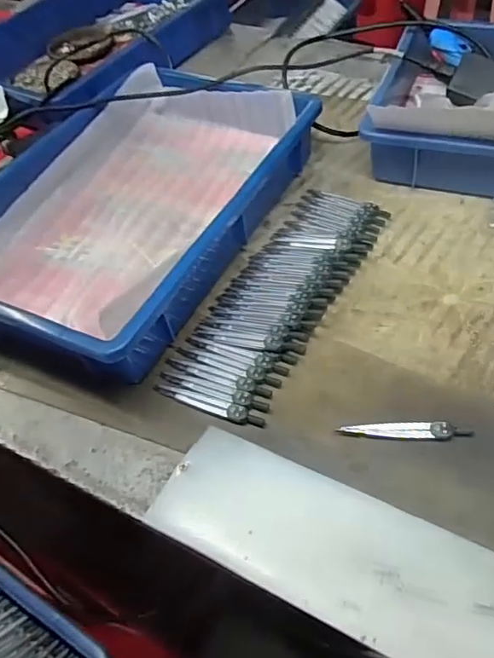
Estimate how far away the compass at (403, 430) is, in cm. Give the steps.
Opposite edges: (336, 431), (471, 431)
Real span: about 11.6 cm
Apparent span = 471 - 336 = 135 px
Focal length: about 530 px
Distance = focal length * real span / apparent span = 530 * 11.6 / 135 = 45.5 cm
